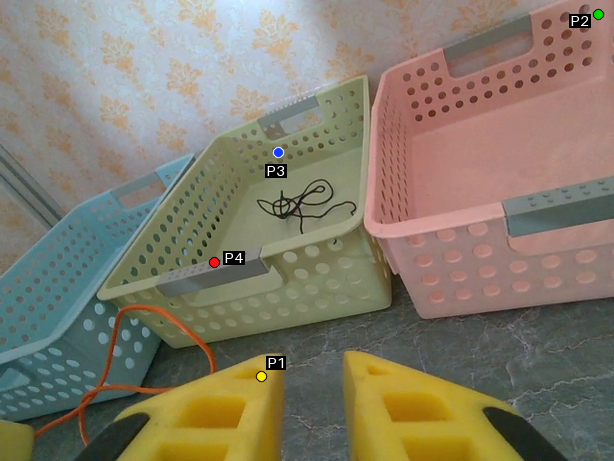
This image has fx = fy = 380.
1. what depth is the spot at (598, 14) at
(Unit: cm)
Roughly 33.4 centimeters.
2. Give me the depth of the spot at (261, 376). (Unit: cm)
Roughly 7.8 centimeters.
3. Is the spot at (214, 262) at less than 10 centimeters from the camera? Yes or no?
No.
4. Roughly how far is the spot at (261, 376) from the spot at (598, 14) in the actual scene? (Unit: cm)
Roughly 43.1 centimeters.
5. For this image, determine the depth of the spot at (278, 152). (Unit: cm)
Roughly 48.9 centimeters.
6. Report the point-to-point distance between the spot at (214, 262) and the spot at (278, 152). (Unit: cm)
Roughly 28.5 centimeters.
